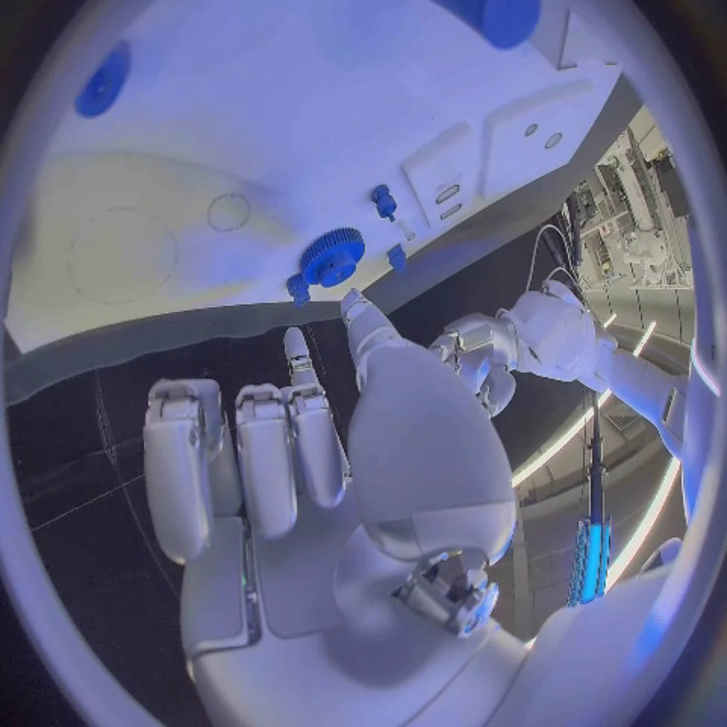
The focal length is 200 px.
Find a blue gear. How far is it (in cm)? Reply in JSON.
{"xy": [333, 256], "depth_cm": 16.3}
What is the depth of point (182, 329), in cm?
15.5
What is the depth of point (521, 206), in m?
0.243
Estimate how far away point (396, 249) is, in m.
0.234
